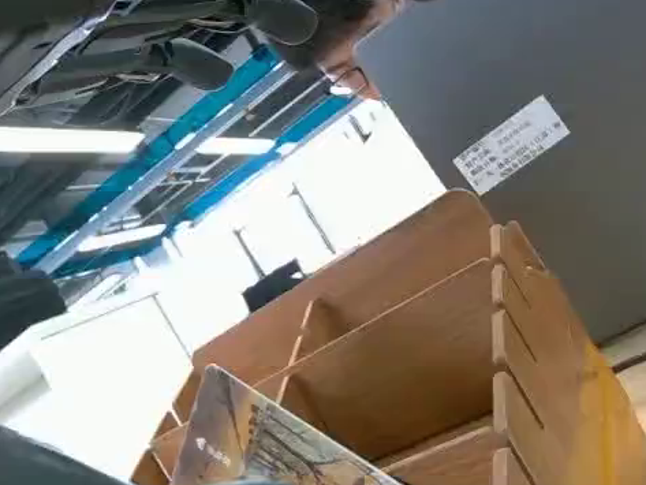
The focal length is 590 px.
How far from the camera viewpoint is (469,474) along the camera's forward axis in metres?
0.15

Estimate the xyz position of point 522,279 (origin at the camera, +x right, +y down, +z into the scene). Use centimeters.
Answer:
(7.1, 1.3, 20.9)

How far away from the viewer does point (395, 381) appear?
9.14 inches

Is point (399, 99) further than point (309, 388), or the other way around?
point (399, 99)

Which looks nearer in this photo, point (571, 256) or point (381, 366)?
point (381, 366)

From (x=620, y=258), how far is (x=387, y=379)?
0.644ft

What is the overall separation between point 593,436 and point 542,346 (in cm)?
3.3

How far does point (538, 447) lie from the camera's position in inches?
5.97

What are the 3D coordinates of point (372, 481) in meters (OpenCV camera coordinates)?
(0.013, 0.065, 0.160)

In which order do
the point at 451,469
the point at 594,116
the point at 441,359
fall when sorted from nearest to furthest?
the point at 451,469 → the point at 441,359 → the point at 594,116

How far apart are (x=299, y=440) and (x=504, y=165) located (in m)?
0.24

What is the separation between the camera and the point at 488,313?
21.1 centimetres

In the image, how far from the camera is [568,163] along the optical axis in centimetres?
34.2

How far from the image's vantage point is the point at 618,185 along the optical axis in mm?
340

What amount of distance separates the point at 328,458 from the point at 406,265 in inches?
4.59

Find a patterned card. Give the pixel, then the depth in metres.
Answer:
(312, 476), 0.170 metres

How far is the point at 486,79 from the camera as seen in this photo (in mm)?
340

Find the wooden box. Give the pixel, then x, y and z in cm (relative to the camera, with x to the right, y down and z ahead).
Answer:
(434, 358), at (4.2, 4.4, 22.3)

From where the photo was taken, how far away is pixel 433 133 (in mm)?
354
